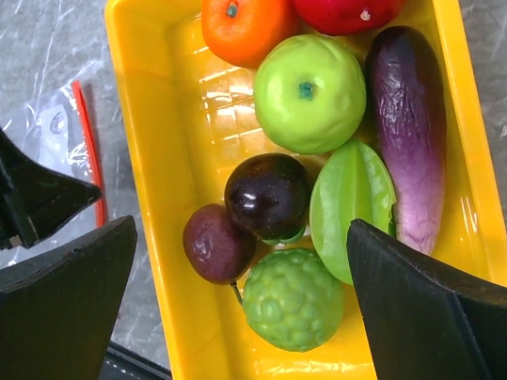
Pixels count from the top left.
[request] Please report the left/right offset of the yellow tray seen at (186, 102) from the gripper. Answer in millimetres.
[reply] left: 57 mm
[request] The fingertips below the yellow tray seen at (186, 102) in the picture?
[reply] yes
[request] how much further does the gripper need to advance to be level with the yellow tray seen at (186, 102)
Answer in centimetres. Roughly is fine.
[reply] about 19 cm
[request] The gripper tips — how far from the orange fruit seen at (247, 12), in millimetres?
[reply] about 169 mm
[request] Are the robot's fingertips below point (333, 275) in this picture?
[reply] no
